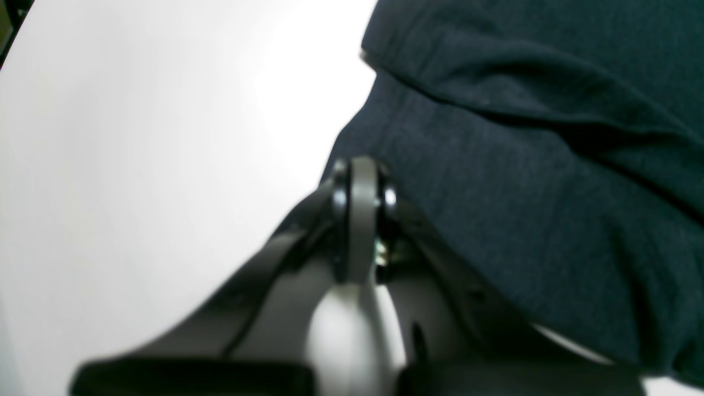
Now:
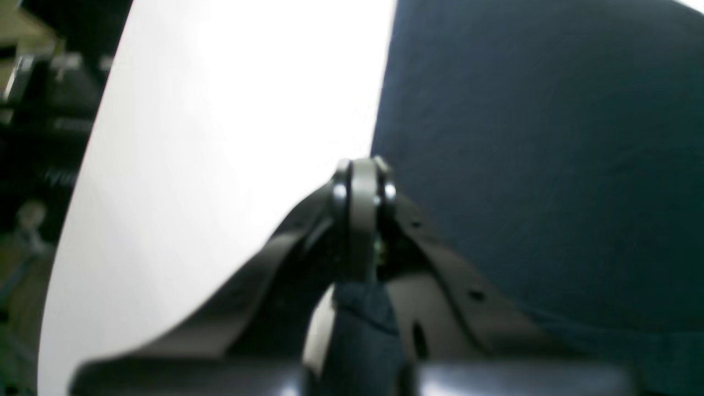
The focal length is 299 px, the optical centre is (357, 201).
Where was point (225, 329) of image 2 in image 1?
on the gripper
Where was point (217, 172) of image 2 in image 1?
[91, 188]
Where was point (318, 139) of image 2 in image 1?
[231, 184]
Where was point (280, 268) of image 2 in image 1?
on the gripper
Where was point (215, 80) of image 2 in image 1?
[128, 48]
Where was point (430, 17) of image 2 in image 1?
[458, 34]
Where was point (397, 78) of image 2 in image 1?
[372, 123]
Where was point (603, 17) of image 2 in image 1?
out of view
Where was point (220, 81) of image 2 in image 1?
[133, 52]
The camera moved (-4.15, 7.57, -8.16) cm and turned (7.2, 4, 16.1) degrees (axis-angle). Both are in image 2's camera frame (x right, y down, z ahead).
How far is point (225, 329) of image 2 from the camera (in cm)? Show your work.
In image 1: it moves with the camera, so can't triangulate
Depth by eye ≈ 5.2 cm
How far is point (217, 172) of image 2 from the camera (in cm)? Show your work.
In image 1: (91, 188)
Lens distortion: small
Corrected for the turn = (91, 188) rotated by (-7.2, -4, -16.1) degrees = (59, 310)
Parallax in x = 59 - 217 = -158 px
Pixels from centre = 59 - 357 = -298 px
Depth = (focal length × move right - pixels from centre × move ahead) / parallax = (299 × (-4.15) - (-298) × (-8.16)) / (-158) = (-1240.85 - 2431.68) / (-158) = -3672.53 / (-158) = 23.2 cm
